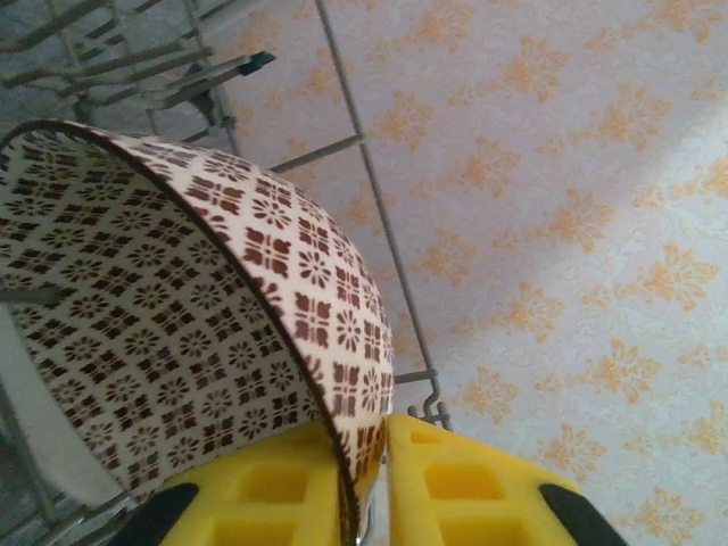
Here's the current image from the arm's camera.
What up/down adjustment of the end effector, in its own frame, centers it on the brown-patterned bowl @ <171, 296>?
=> 0.5 centimetres up
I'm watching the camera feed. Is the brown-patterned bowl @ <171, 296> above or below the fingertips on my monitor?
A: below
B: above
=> B
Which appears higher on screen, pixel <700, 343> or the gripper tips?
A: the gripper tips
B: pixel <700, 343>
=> B
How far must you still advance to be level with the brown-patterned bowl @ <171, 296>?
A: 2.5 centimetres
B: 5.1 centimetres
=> B
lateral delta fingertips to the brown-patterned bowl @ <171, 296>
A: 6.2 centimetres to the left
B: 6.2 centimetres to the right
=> A
